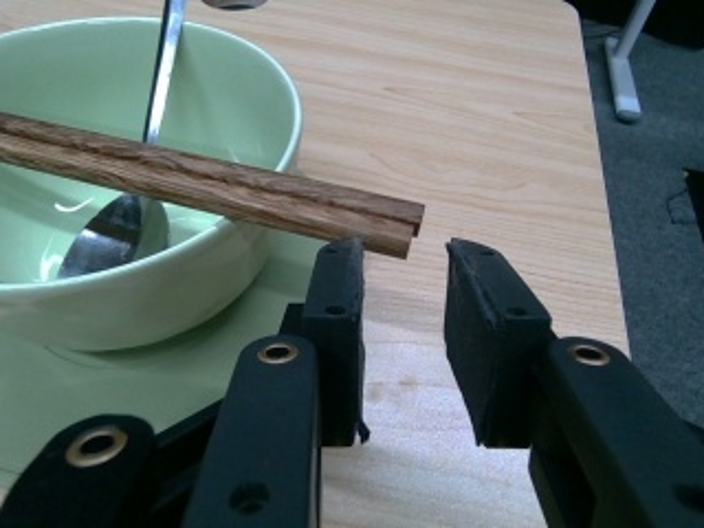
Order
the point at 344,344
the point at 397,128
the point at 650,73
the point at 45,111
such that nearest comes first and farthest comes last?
the point at 344,344, the point at 45,111, the point at 397,128, the point at 650,73

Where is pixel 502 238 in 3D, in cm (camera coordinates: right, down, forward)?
(6.6, -1.1, 20.8)

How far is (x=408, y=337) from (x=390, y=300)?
1.8cm

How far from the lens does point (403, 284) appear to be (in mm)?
191

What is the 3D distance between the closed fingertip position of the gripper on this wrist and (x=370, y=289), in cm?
7.7

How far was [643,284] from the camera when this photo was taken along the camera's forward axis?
1.033m

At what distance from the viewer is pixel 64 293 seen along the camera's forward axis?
0.332 feet

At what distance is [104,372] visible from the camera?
0.158 meters

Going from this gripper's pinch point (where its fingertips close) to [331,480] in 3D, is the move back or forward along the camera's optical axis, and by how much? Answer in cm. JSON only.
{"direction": "forward", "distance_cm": 3.1}

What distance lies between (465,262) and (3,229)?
16.1 centimetres

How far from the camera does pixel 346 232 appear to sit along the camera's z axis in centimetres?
9.3

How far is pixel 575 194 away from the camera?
22.8cm

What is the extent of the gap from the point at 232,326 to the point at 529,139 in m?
0.184

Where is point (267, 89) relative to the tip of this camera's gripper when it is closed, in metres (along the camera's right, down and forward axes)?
(-0.041, -0.066, 0.051)

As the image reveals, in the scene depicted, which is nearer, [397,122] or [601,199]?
[601,199]

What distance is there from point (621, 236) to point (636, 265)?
8.7 centimetres

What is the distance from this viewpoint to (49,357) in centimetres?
16.1

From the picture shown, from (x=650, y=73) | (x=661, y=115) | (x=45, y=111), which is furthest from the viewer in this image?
(x=650, y=73)

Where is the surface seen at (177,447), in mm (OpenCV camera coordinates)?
(-22, 24, 62)

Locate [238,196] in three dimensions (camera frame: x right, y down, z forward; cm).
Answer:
(-2.2, -1.3, 9.4)

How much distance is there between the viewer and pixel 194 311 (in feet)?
0.445

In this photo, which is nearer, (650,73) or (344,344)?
(344,344)

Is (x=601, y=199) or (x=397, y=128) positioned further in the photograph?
(x=397, y=128)

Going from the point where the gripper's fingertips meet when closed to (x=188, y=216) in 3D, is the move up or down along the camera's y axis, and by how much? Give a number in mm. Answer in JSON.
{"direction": "up", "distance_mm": 25}

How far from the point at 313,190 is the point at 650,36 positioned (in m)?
2.231

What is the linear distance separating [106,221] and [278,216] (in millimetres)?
98

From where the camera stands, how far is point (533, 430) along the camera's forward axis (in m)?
0.077
